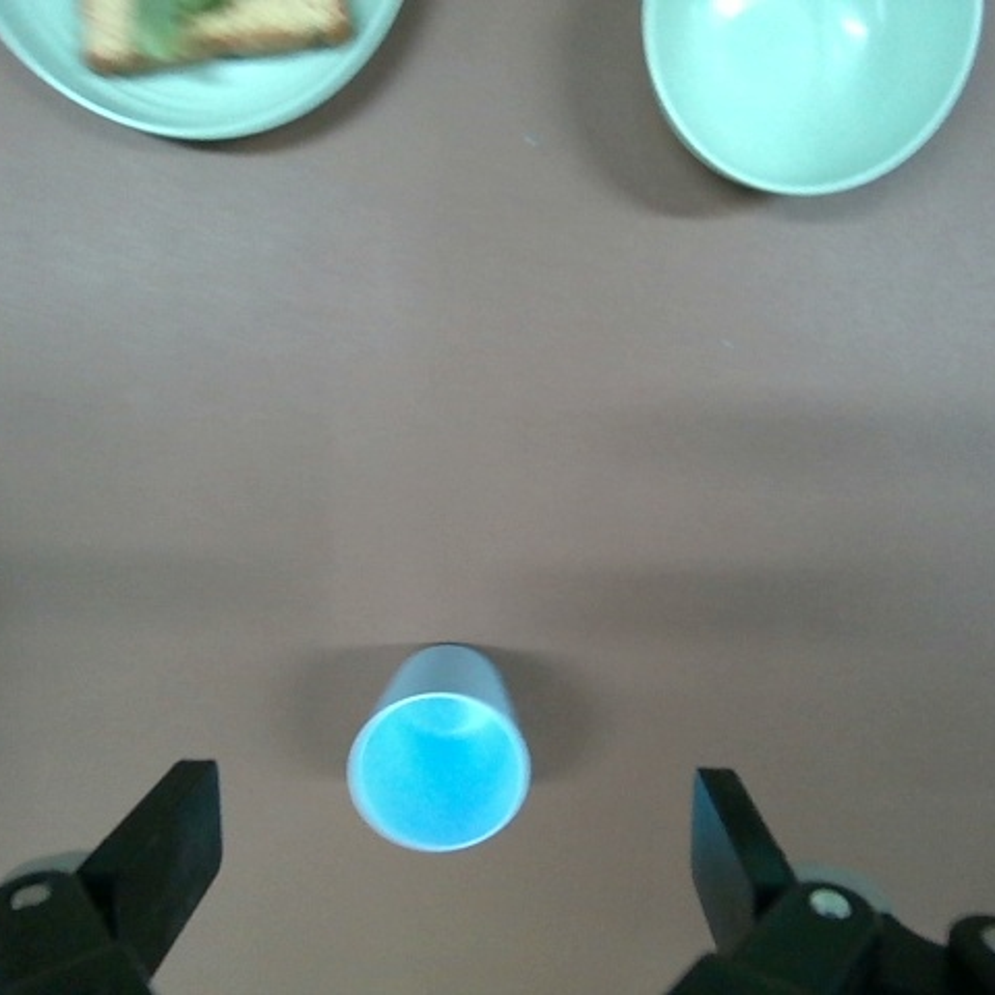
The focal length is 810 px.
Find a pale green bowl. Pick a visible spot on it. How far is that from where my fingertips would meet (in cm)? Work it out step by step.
Where the fingertips would meet: at (457, 810), depth ≈ 16.4 cm
Pale green bowl: at (807, 98), depth ≈ 36.1 cm
Ahead = object depth - fingertip depth = 36.1 - 16.4 = 19.7 cm
Right of the fingertips ≈ 14.6 cm
Down from the fingertips ≈ -24.7 cm
Distance = √(ahead² + right² + down²) = √(19.7² + 14.6² + (-24.7)²) = 34.8 cm
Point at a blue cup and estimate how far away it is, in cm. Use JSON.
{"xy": [440, 757], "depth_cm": 41.5}
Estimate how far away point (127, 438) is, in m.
0.401
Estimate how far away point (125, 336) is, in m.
0.391
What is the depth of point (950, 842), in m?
0.460
